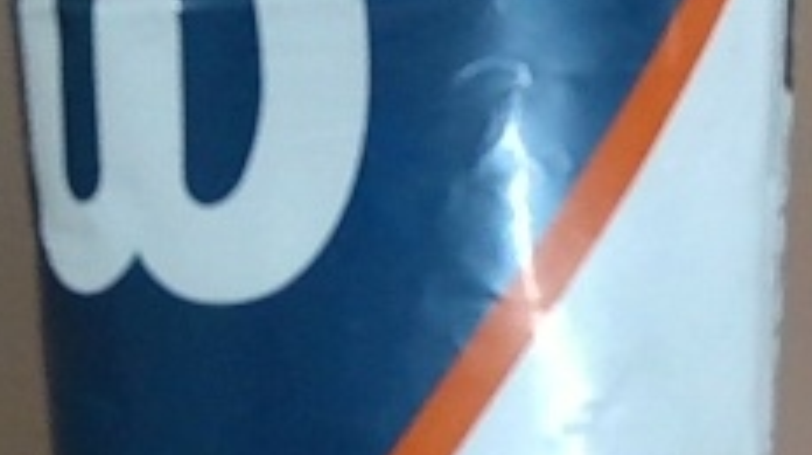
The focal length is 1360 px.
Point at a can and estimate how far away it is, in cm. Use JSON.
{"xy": [414, 316], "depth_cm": 8.8}
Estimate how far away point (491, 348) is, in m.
0.089
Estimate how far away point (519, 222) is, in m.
0.088
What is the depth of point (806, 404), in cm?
27.0
